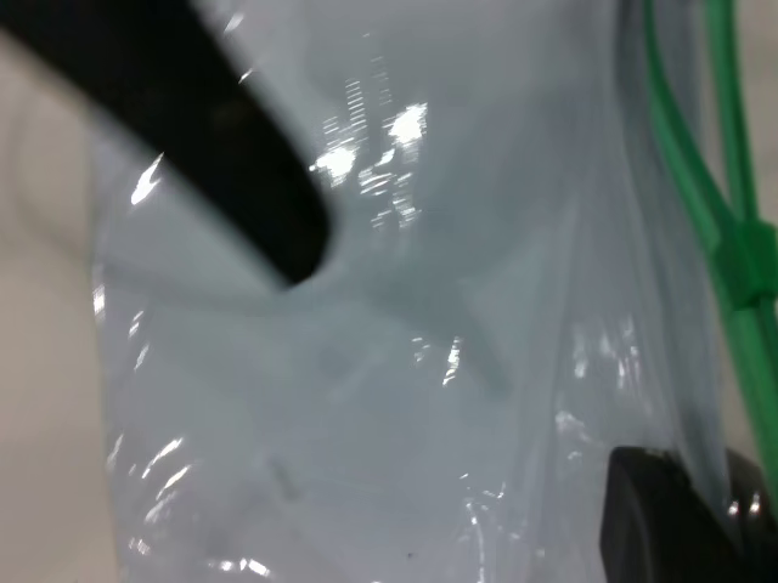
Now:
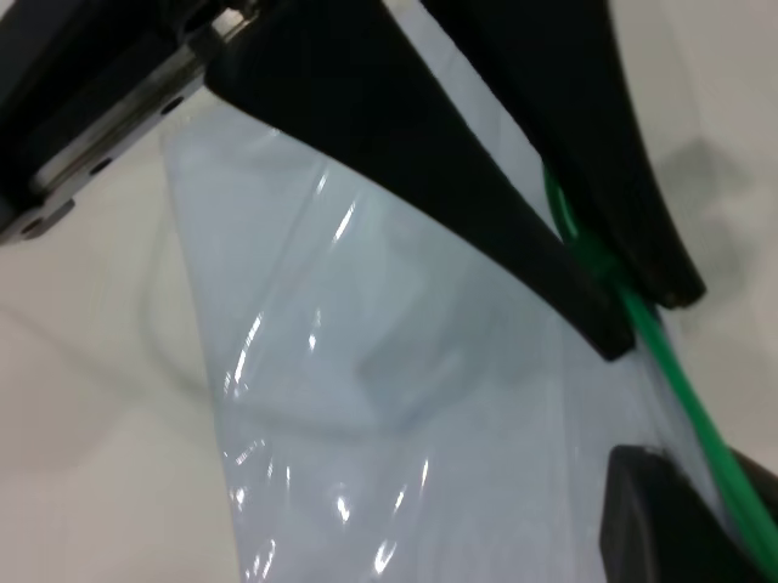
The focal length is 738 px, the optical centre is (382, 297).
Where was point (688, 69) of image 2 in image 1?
out of view
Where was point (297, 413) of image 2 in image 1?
[224, 272]
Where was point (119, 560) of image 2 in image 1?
[18, 436]
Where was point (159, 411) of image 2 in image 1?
[63, 269]
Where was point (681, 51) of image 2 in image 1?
out of view
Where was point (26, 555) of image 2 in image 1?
out of view
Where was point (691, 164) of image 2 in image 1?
out of view
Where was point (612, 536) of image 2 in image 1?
on the gripper
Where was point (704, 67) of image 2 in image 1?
out of view
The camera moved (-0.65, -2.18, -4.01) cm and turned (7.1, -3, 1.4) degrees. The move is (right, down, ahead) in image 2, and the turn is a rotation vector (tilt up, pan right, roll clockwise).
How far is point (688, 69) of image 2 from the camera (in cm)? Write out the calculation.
Match in image 1: out of view, so can't triangulate
Depth by eye ≈ 27.8 cm
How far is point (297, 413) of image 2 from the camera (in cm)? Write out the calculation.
Match in image 1: (224, 272)
Lens distortion: small
Corrected for the turn = (224, 272) rotated by (-7.1, 3, -1.4) degrees = (264, 367)
Disparity in y = 367 - 413 = -46 px
Pixels from centre = 367 - 297 = 70 px
Depth = (focal length * move down - pixels from centre * move ahead) / disparity = (738 * (-2.18) - 70 * (-4.01)) / (-46) = (-1608.84 - (-280.7)) / (-46) = -1328.14 / (-46) = 28.9 cm
